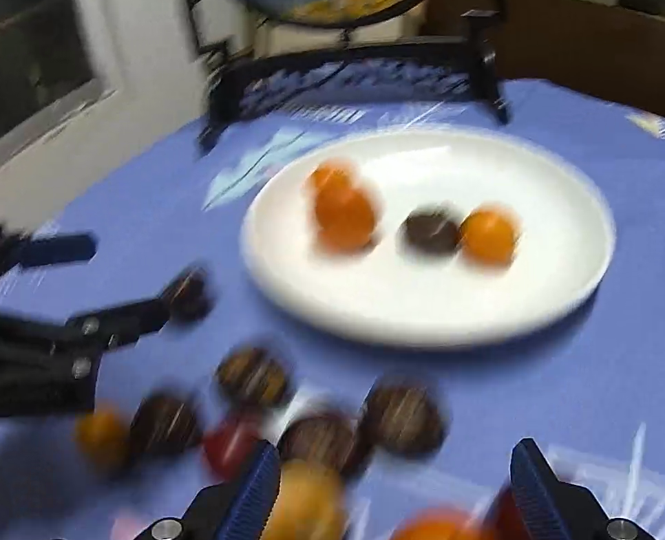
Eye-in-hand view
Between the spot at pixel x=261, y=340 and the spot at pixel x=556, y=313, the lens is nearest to the spot at pixel x=556, y=313.
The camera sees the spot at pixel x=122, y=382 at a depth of 0.249 m.
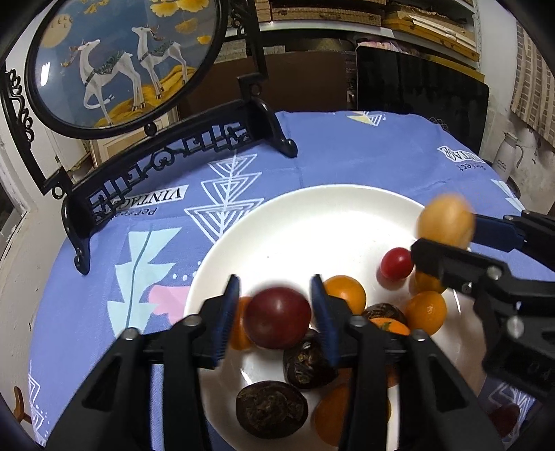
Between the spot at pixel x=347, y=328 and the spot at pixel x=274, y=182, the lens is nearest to the spot at pixel x=347, y=328.
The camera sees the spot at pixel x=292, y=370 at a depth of 0.111 m.
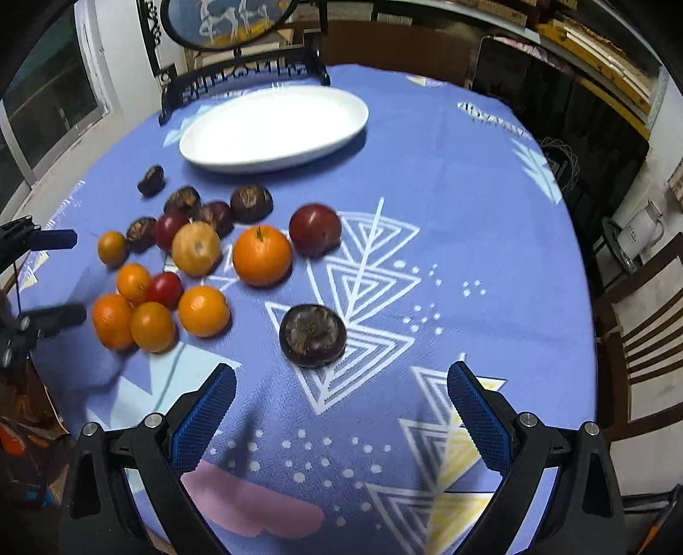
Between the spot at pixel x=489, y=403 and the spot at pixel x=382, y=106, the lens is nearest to the spot at pixel x=489, y=403.
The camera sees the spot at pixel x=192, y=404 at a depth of 0.077 m.
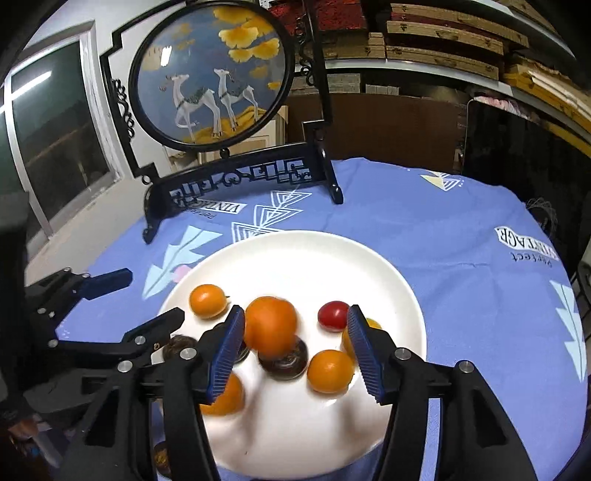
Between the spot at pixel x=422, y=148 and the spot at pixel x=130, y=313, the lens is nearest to the spot at pixel x=130, y=313.
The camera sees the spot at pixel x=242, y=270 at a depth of 0.268 m.
